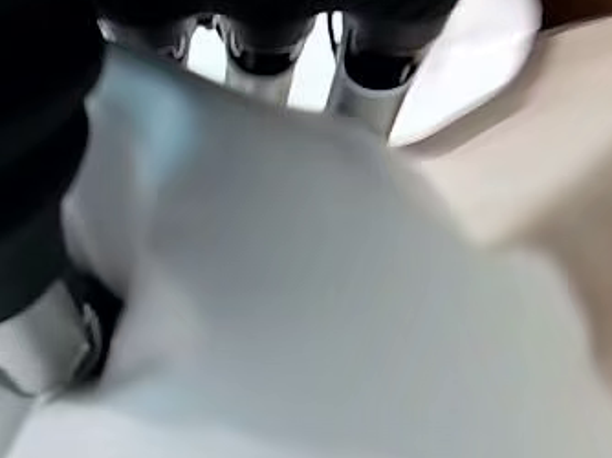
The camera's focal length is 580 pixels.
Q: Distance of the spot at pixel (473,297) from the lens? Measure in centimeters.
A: ~14.6 cm
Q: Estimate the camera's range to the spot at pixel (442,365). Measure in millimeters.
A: ~137 mm
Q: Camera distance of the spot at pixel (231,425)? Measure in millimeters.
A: ~111 mm
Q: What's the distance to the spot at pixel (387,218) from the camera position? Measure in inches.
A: ~5.4 in
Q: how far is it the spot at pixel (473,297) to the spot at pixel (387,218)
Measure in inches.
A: ~1.1 in
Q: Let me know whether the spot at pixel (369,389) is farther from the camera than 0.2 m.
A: no
